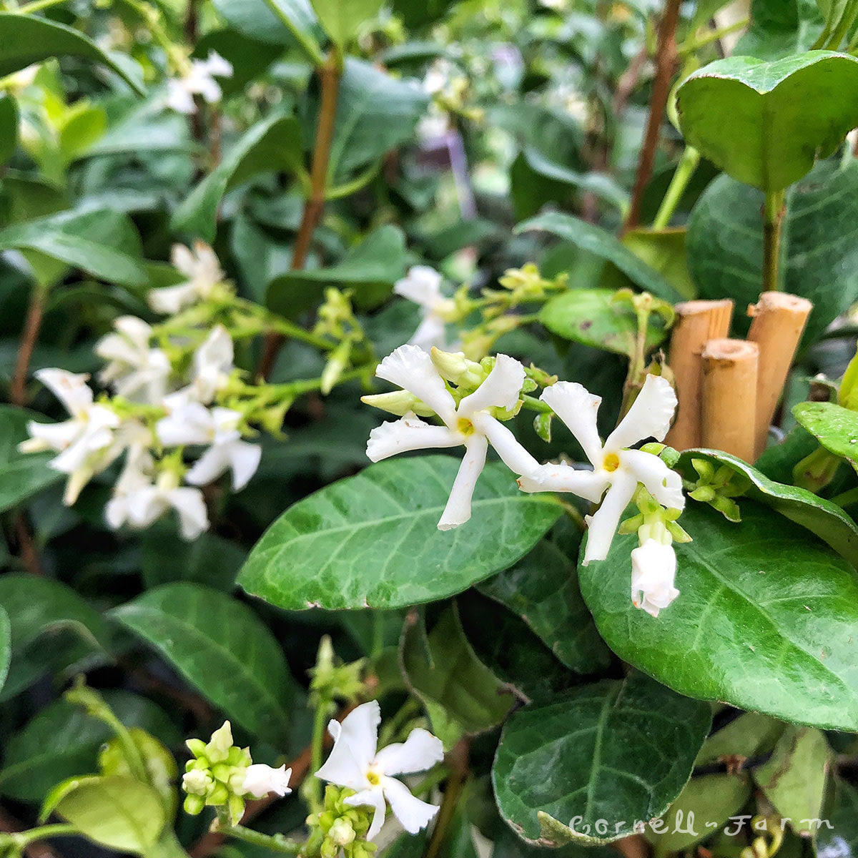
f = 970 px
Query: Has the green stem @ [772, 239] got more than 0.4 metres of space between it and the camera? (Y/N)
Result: N
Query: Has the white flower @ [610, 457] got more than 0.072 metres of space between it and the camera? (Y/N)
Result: Y
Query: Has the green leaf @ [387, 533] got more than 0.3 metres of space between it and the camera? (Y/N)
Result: N
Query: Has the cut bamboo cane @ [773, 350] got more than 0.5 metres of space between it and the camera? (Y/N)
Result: N
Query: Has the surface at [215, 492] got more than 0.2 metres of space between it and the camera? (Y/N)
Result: Y
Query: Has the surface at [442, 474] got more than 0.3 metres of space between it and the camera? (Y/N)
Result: N
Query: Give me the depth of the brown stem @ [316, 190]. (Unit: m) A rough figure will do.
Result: Approximately 0.31 metres.
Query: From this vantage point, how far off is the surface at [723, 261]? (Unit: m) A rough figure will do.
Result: Roughly 0.23 metres.
